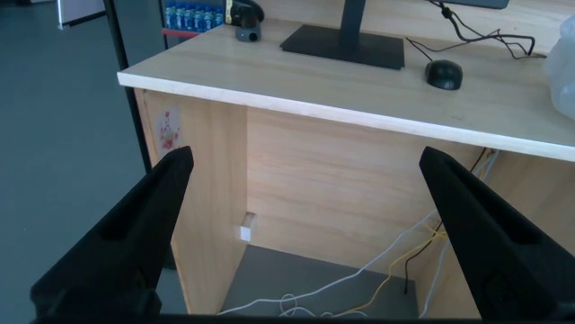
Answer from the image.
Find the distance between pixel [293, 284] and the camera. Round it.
1.14m from the camera.
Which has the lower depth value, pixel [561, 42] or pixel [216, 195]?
Closer: pixel [561, 42]
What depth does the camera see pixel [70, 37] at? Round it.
Close to 2.70m.
